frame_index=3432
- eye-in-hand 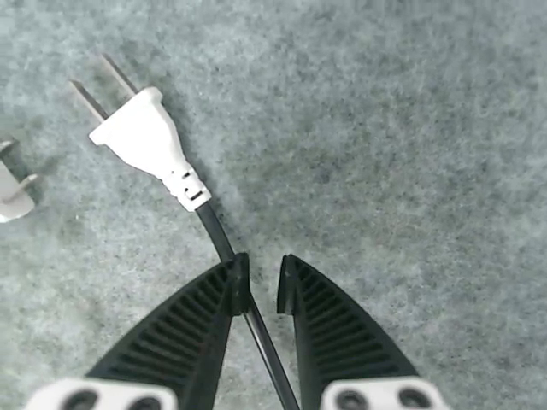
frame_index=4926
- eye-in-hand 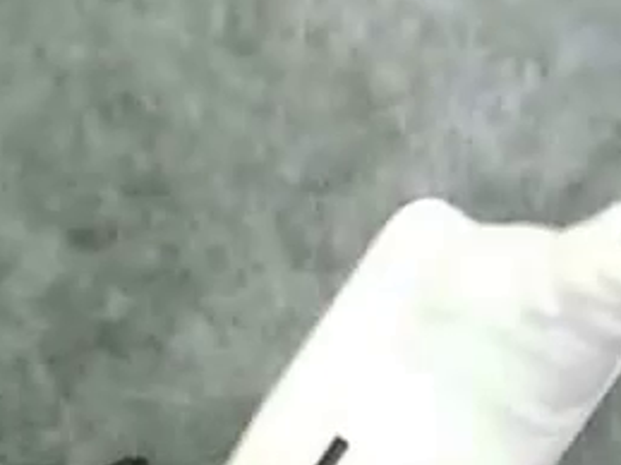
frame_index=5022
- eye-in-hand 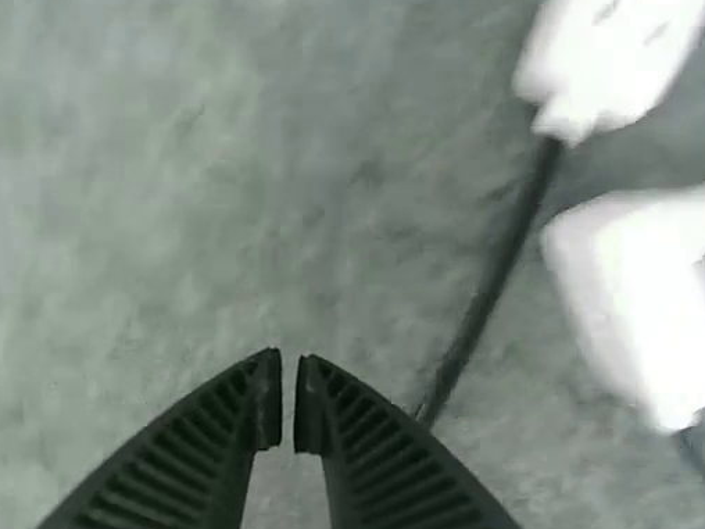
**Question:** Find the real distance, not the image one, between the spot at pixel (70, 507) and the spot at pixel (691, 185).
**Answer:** I get 160 millimetres.

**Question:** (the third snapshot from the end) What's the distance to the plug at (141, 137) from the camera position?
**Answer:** Close to 120 millimetres.

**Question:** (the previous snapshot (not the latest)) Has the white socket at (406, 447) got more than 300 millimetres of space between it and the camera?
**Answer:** No

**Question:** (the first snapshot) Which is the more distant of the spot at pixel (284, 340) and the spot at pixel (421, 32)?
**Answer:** I think the spot at pixel (284, 340).

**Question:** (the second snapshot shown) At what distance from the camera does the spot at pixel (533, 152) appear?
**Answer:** Around 137 millimetres.

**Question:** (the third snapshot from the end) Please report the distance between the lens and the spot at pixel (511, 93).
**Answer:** Depth: 125 millimetres.

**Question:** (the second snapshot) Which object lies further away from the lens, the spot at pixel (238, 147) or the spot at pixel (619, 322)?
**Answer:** Farther: the spot at pixel (238, 147)

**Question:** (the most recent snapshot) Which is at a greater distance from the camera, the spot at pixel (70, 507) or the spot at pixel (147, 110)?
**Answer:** The spot at pixel (147, 110) sits farther back.

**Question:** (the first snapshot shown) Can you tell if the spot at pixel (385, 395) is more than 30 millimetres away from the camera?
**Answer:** Yes

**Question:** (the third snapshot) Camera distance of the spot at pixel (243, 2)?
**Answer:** Roughly 154 millimetres.

